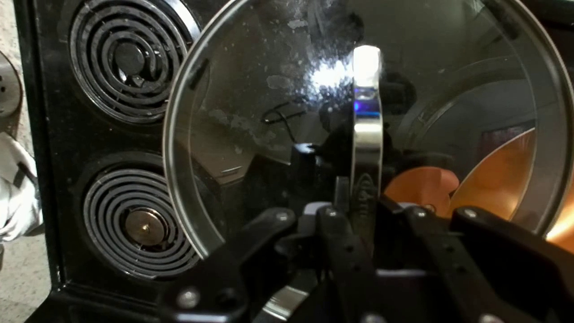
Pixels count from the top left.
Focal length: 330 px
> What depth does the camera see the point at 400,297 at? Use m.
Roughly 0.085 metres
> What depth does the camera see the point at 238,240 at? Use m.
Roughly 0.109 metres
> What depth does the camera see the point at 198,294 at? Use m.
Roughly 0.085 metres
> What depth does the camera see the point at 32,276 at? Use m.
Roughly 0.619 metres
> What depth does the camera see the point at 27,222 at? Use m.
Roughly 0.521 metres
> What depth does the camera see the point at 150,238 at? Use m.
Roughly 0.488 metres
